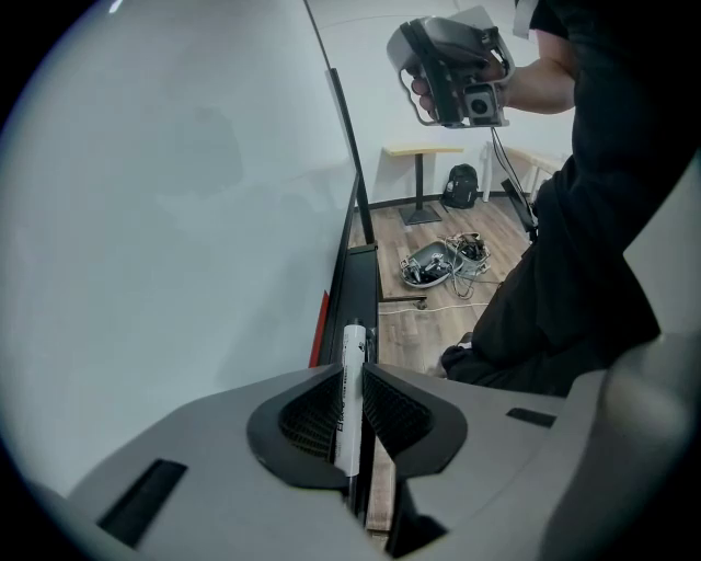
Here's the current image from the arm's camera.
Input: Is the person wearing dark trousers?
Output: Yes, they are dark.
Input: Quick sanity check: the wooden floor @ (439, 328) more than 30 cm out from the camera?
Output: yes
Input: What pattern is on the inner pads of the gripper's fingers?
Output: The inner pads have a fine grid-like texture.
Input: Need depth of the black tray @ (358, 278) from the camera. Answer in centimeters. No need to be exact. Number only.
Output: 19
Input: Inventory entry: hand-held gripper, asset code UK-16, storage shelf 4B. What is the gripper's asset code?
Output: The gripper's asset code is UK-16.
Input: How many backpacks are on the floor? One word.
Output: One
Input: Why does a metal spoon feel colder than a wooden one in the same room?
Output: Metal conducts heat away from your hand faster than wood does.
